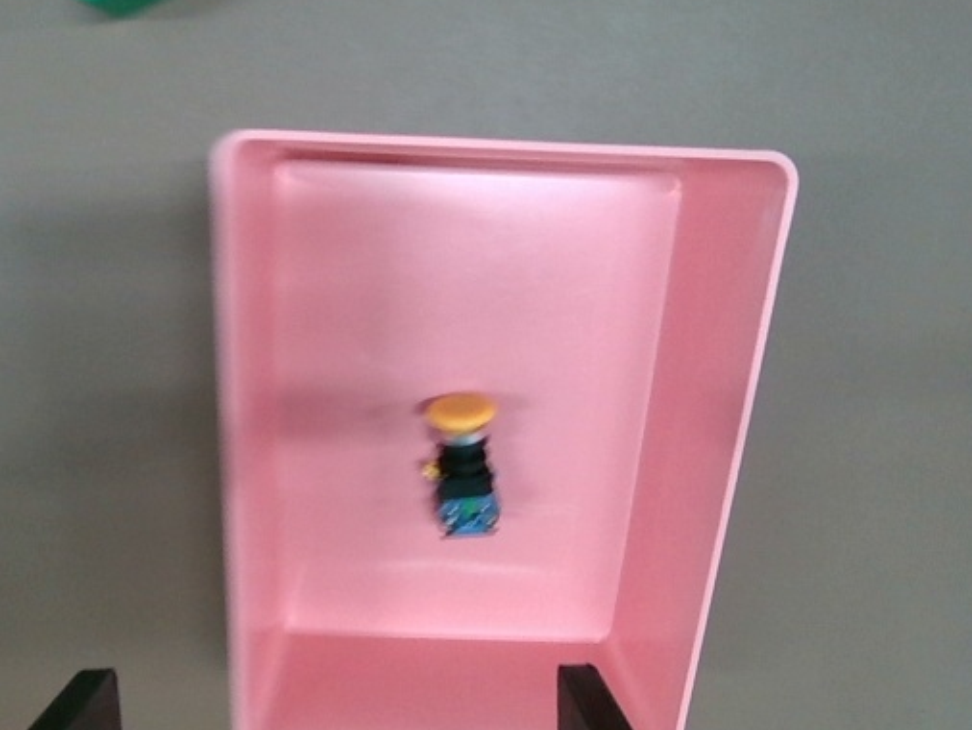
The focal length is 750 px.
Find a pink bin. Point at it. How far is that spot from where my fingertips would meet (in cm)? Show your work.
Where the fingertips would meet: at (339, 679), depth ≈ 16.4 cm
Pink bin: at (586, 285), depth ≈ 41.7 cm
Forward = object depth - fingertip depth = 41.7 - 16.4 = 25.3 cm
Right of the fingertips ≈ 12.2 cm
Down from the fingertips ≈ -12.9 cm
Distance = √(forward² + right² + down²) = √(25.3² + 12.2² + (-12.9)²) = 30.9 cm
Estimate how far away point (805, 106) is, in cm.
38.8
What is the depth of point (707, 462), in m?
0.37
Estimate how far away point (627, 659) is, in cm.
46.5
